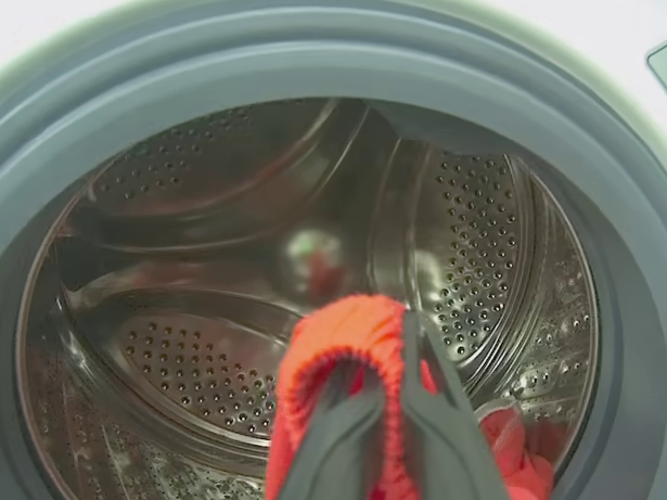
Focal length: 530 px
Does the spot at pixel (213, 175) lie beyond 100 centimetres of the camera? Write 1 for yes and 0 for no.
0

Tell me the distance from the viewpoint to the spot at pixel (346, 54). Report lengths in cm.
Around 16.1 centimetres.

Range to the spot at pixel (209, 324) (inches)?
Around 22.1 inches.

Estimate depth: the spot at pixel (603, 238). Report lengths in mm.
About 201 millimetres from the camera.

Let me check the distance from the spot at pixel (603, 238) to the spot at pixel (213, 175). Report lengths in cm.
Roughly 36.9 centimetres.

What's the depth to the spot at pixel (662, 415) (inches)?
Roughly 8.8 inches from the viewpoint.

